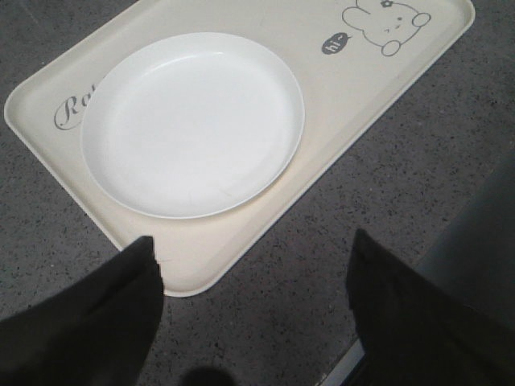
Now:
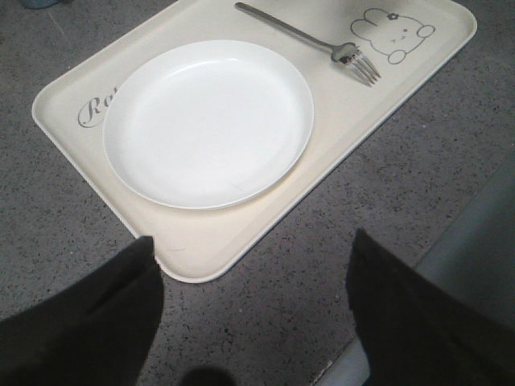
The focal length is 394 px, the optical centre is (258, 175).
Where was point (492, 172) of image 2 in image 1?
[490, 172]
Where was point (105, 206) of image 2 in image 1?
[85, 215]
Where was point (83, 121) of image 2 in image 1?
[60, 123]
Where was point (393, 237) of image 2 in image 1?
[389, 244]
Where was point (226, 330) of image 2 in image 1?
[216, 345]
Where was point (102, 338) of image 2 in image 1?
on the gripper
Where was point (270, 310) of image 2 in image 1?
[262, 325]
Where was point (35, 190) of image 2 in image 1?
[12, 199]
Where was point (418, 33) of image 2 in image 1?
[413, 22]
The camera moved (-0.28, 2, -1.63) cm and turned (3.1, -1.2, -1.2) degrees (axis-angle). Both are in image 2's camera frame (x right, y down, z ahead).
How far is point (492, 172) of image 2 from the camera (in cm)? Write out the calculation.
Same point in image 1: (490, 172)
Lens distortion: small
Without the rotation = (490, 172) rotated by (-3.1, 1.2, 1.2) degrees = (501, 198)
Disparity in y = 198 - 172 = 26 px
Pixels from centre = 198 - 175 = 23 px
Depth = (focal length · move down - pixels from centre · move ahead) / disparity = (394 · 2 - 23 · (-1.63)) / 26 = (788 - (-37.49)) / 26 = 825.49 / 26 = 31.7 cm
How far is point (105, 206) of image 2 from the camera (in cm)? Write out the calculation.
Same point in image 1: (85, 215)
Lens distortion: small
Without the rotation = (85, 215) rotated by (-3.1, 1.2, 1.2) degrees = (93, 233)
Disparity in y = 233 - 206 = 27 px
Pixels from centre = 233 - 175 = 58 px
Depth = (focal length · move down - pixels from centre · move ahead) / disparity = (394 · 2 - 58 · (-1.63)) / 27 = (788 - (-94.54)) / 27 = 882.54 / 27 = 32.7 cm
